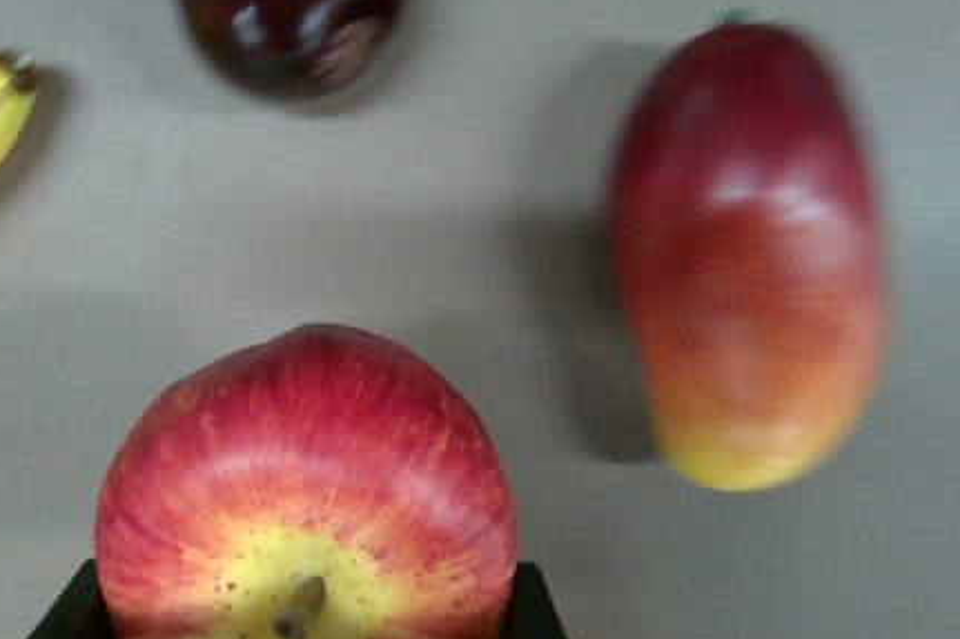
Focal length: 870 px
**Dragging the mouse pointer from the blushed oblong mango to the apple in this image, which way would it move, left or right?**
Left.

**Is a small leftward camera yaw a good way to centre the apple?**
Yes.

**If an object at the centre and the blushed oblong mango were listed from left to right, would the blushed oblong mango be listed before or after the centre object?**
After.

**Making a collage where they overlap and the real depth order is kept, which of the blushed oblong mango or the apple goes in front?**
The apple.

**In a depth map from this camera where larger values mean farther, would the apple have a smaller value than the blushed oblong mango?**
Yes.

